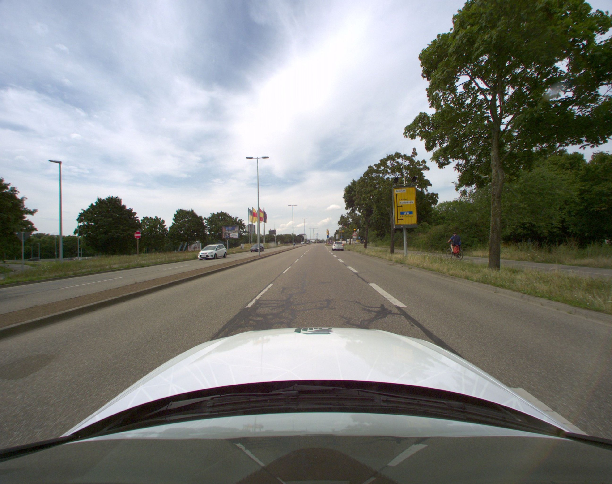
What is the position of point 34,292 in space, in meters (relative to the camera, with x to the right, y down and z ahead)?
(-10.70, 1.99, 8.89)

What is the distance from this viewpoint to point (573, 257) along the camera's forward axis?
11756 mm

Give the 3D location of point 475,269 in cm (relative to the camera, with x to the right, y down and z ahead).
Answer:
(686, 118, 950)

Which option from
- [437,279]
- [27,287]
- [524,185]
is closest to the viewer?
[437,279]

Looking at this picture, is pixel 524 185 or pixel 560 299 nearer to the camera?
pixel 560 299

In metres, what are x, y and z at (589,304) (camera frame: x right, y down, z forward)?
(5.71, 1.28, 4.69)

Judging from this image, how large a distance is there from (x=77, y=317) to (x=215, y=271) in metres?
6.85

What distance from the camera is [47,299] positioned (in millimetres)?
7235

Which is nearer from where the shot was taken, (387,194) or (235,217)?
(387,194)

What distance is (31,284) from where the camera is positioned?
11398 mm

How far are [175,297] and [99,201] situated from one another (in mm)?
64654

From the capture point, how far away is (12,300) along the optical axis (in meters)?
7.37

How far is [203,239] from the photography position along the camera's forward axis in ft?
245

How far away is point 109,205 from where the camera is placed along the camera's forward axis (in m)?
53.1

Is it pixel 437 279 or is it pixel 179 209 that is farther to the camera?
pixel 179 209

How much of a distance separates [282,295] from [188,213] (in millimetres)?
75781

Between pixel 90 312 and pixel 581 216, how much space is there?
39575 millimetres

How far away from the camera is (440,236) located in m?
24.2

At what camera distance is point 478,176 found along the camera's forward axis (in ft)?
40.7

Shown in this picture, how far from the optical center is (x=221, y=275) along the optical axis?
36.8 ft

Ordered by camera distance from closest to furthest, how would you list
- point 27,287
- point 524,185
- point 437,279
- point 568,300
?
point 568,300 < point 437,279 < point 27,287 < point 524,185

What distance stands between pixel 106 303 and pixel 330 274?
7824 mm

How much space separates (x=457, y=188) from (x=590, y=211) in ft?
66.7
